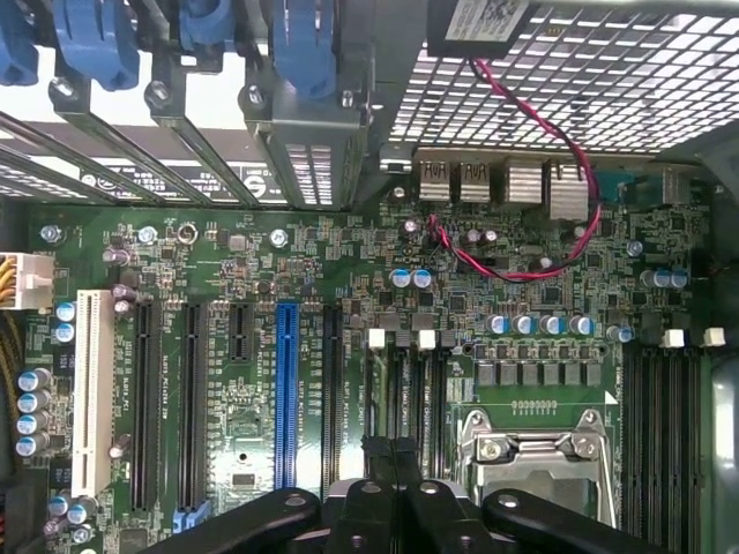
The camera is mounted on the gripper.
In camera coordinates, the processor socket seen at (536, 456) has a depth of 8.2 in.
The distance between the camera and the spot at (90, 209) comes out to 8.0 in.
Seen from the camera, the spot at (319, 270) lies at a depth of 8.3 in.
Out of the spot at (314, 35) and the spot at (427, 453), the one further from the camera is the spot at (427, 453).
